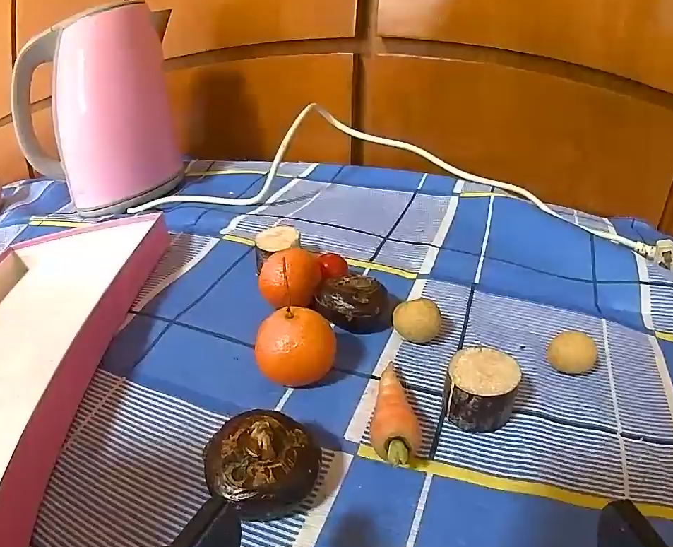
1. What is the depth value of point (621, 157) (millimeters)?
406 millimeters.
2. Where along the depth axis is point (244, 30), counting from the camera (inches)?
19.8 inches.
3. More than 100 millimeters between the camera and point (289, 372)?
Yep.
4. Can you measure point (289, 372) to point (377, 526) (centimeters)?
8.5 centimeters.
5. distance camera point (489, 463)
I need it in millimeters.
170 millimeters.
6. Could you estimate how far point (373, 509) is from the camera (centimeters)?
15.3 centimeters.
